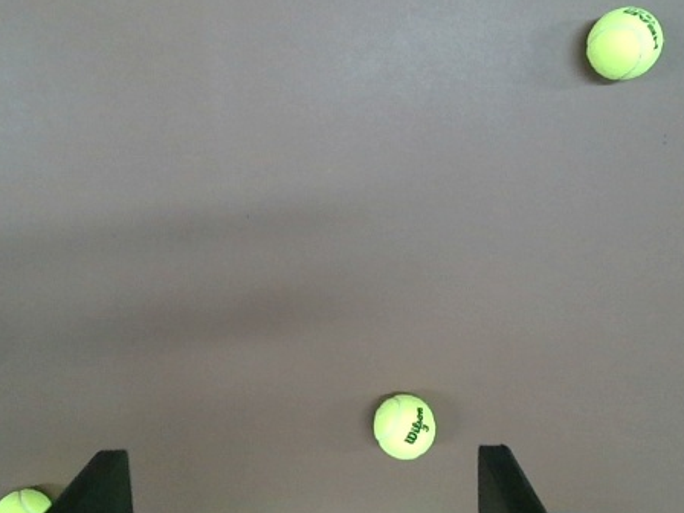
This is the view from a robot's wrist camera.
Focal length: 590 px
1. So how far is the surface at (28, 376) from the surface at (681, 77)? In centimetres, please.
78.8cm
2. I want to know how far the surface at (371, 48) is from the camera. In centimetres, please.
59.3cm
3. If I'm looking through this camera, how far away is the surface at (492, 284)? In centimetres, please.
65.0cm
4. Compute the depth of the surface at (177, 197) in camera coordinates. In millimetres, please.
635mm
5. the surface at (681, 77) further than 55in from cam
Nope
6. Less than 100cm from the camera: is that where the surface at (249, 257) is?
Yep
